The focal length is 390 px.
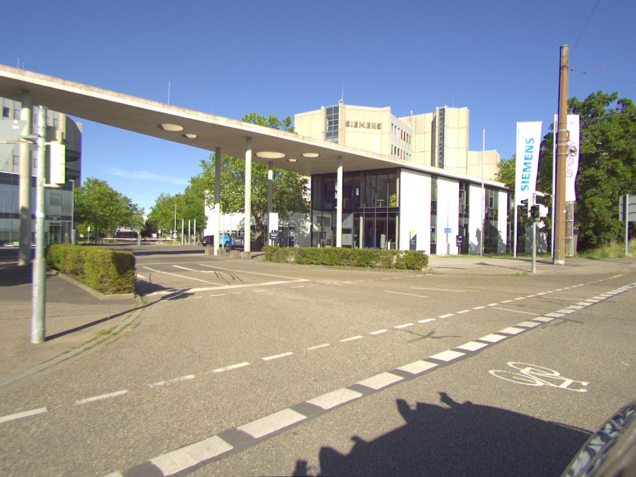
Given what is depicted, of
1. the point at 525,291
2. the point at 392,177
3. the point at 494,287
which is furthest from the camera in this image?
the point at 392,177

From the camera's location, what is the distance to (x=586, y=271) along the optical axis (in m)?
17.2

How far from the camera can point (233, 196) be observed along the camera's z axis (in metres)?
39.7

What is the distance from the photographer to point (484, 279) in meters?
14.0

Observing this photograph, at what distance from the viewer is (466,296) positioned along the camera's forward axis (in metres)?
10.2

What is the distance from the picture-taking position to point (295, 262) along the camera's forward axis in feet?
70.6

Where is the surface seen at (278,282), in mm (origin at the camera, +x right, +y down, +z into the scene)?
(-1312, 1400, 12893)

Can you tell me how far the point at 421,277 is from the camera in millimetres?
15123

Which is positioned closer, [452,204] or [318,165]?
[318,165]

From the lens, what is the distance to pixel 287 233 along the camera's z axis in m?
55.0

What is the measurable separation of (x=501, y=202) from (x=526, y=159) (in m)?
20.3

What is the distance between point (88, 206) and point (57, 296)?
53349mm

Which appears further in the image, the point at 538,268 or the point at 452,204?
the point at 452,204

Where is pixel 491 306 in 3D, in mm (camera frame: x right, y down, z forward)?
(3687, 1397, 8675)

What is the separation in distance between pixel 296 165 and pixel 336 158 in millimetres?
5008

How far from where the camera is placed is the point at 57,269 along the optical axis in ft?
48.3

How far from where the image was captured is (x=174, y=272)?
52.0 feet

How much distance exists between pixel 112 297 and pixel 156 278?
455cm

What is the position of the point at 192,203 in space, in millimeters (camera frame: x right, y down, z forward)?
(-24530, -6548, 75890)

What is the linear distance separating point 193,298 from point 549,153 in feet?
99.0

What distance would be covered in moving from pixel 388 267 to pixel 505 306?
385 inches

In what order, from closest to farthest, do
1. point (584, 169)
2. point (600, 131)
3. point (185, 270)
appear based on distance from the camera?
point (185, 270) < point (600, 131) < point (584, 169)

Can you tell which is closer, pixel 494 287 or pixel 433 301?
pixel 433 301
